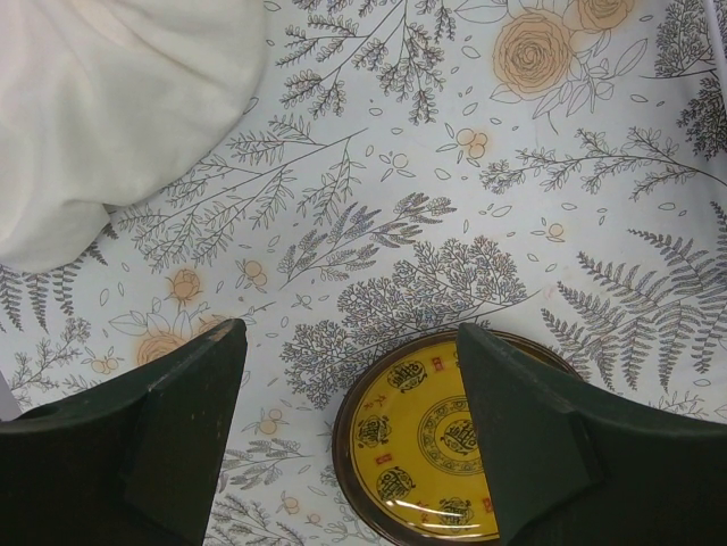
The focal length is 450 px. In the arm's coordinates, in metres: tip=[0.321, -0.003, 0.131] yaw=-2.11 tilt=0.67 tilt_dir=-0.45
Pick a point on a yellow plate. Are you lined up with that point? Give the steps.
Yellow plate: pixel (407, 463)
Spot straight below the gripper: (366, 267)
Gap right in the picture ≈ 0.028 m
Gap up in the picture ≈ -0.122 m
Picture right, in the arm's axes = (cos(yaw), sin(yaw)) = (cos(-2.11), sin(-2.11)) = (-0.513, -0.858)
Picture up, in the arm's axes = (-sin(yaw), cos(yaw)) = (0.858, -0.513)
Move = gap right * picture right + gap up * picture up = 0.028 * (-0.513, -0.858) + (-0.122) * (0.858, -0.513) = (-0.119, 0.039) m
Target = tip + move = (0.321, -0.003) + (-0.119, 0.039) = (0.202, 0.036) m
Distance to move = sqrt((-0.119)^2 + 0.039^2) = 0.125 m
Lined up (within 0.02 m)? 0.125 >= 0.02, so no
